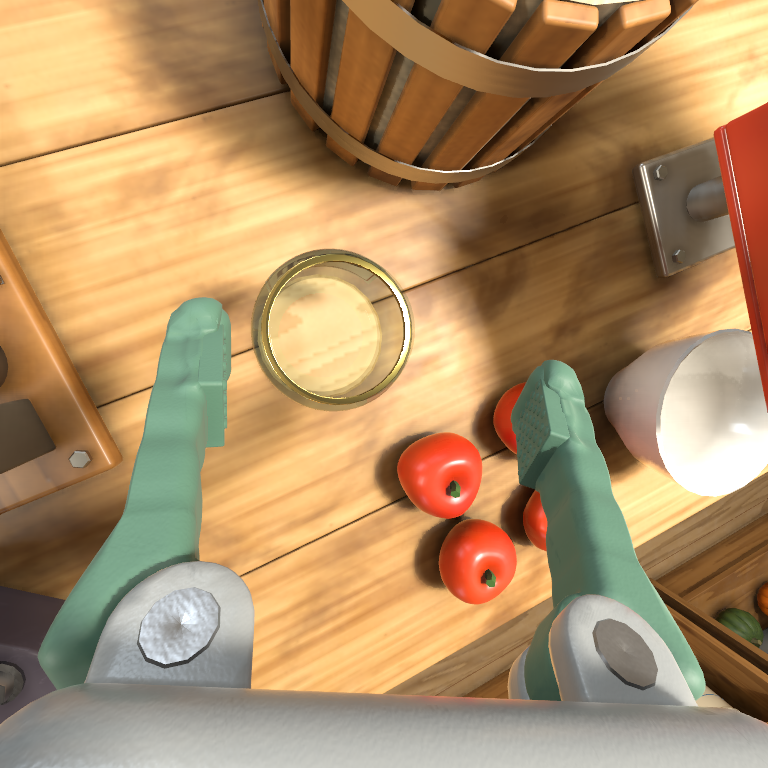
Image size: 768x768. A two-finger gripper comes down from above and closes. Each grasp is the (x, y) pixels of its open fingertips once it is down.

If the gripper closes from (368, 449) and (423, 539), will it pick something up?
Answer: No

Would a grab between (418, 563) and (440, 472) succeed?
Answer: No

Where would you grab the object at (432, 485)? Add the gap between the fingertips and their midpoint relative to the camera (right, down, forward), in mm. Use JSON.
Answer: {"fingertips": [[401, 511], [472, 427]], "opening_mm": 84, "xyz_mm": [41, 64, 295]}

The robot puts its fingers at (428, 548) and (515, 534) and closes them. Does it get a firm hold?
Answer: Yes

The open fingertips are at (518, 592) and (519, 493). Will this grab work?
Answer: No

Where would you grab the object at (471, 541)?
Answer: [[433, 592], [510, 519]]

